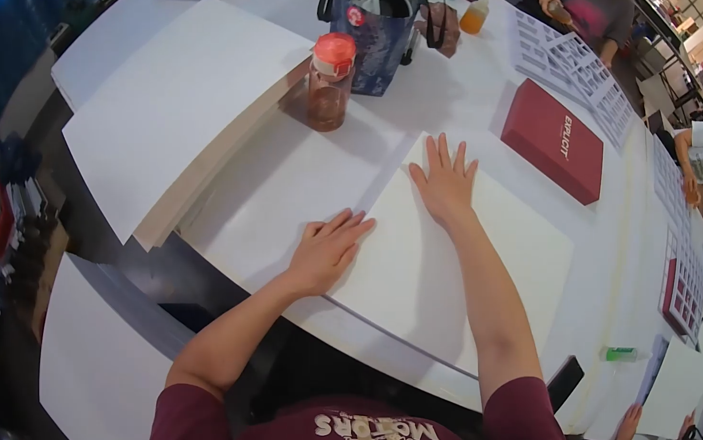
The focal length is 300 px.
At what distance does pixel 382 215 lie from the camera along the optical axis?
472mm

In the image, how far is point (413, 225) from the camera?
0.476 meters

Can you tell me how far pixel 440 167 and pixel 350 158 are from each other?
0.545 feet

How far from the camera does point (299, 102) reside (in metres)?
0.548

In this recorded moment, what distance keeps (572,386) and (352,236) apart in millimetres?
603

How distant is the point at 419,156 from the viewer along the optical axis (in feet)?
1.696

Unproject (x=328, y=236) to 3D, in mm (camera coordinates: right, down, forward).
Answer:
(-36, 25, 457)

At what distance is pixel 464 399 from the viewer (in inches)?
16.73

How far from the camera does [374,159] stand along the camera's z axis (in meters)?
0.544

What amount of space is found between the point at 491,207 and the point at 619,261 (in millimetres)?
435

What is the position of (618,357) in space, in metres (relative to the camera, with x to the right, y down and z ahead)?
(0.683, 0.381, 0.468)

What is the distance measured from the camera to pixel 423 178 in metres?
0.484

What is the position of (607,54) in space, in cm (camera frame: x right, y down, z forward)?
(108.2, -72.2, 74.7)

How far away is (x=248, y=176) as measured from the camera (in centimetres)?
48.3

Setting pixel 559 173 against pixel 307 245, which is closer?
pixel 307 245

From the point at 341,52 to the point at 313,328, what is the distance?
1.345ft

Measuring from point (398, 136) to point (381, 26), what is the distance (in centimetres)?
23.9

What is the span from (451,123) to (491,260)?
348 mm

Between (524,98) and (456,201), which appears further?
(524,98)

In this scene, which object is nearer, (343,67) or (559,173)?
(343,67)

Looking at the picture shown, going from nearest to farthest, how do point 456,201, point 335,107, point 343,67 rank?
point 343,67, point 456,201, point 335,107

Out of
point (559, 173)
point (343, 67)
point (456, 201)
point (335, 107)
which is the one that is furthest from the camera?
point (559, 173)

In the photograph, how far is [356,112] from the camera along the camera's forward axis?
22.73 inches
